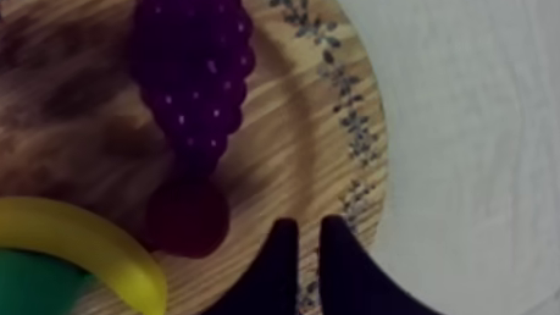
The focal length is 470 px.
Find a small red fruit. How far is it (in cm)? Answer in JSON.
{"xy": [184, 219], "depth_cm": 28.5}
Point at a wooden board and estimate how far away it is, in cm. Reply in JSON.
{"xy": [292, 144], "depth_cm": 30.4}
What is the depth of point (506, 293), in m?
0.363
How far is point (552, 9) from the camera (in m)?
0.366
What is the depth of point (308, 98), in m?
0.302
